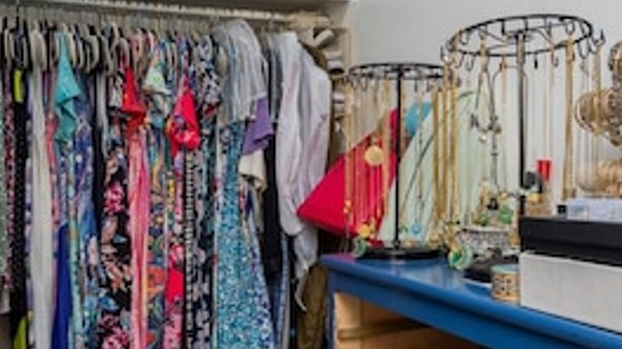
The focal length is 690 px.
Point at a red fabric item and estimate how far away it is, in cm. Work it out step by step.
Location: (361, 192)
Edge pixels: (323, 229), (396, 114)
Size in pixels = √((396 - 323)² + (229 - 114)²) = 136 px
Physical size ≈ 28.2 cm
Distance from the camera = focal length · physical size / size in pixels = 690 · 28.2 / 136 = 143.1 cm
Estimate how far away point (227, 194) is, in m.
1.76
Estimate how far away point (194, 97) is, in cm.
173.5
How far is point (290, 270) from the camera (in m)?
1.86
